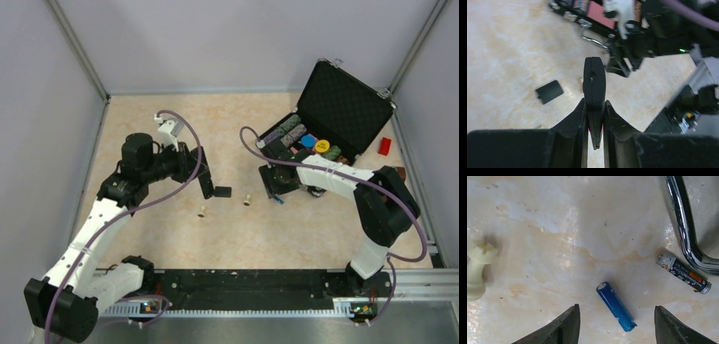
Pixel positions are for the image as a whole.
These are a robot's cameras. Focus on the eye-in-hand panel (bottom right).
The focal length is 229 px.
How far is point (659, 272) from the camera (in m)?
0.161
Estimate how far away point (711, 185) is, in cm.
13.3
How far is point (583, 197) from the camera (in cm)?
13.7
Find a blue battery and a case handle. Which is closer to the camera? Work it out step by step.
Blue battery: pixel (616, 306), depth ≈ 16.5 cm
Case handle: pixel (679, 218), depth ≈ 13.5 cm
Depths: 13.5 < 16.5
Answer: case handle
